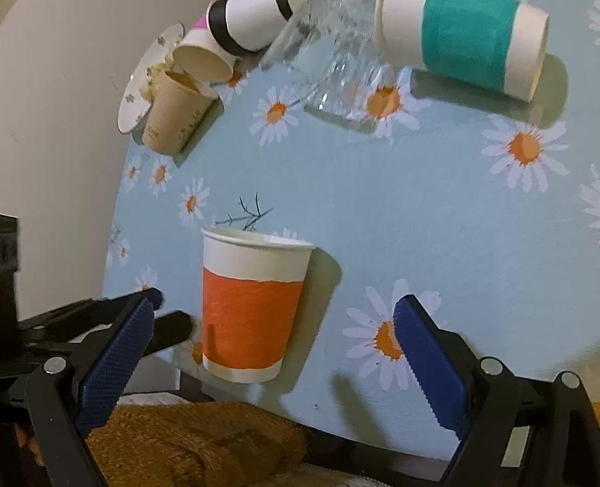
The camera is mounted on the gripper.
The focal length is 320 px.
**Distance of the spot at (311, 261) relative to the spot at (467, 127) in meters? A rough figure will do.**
0.14 m

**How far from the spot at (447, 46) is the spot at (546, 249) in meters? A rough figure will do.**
0.12 m

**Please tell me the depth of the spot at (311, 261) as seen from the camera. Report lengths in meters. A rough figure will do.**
0.22 m

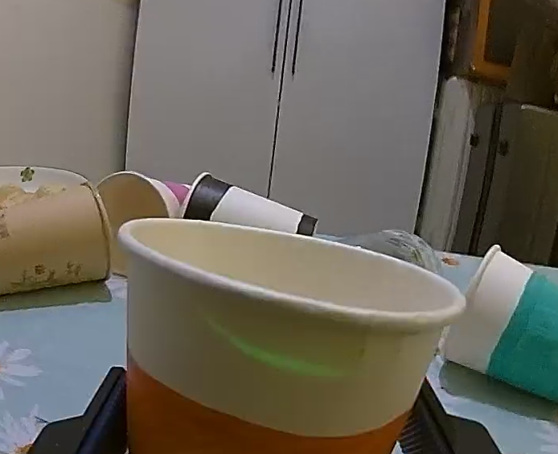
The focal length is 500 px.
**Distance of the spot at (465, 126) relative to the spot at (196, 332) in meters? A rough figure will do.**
1.42 m

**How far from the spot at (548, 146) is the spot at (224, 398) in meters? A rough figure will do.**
1.18 m

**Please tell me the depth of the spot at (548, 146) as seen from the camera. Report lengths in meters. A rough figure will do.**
1.03 m

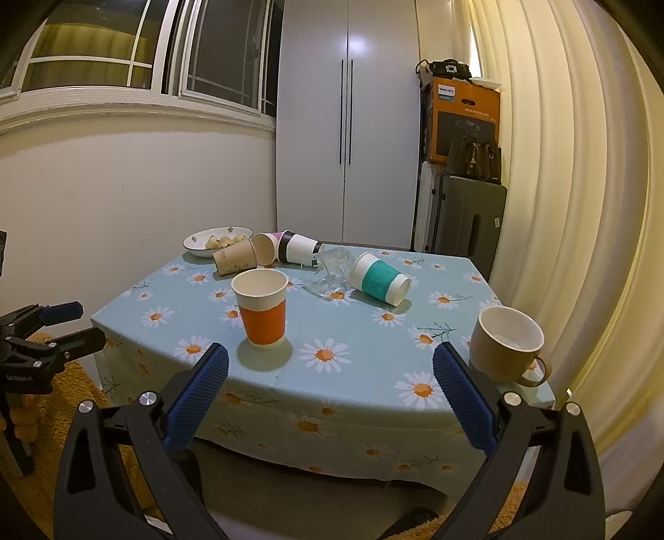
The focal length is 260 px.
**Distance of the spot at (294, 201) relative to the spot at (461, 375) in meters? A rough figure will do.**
1.84 m

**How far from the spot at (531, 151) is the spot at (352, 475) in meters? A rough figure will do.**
1.40 m

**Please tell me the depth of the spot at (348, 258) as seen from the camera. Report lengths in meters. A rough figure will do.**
0.49 m

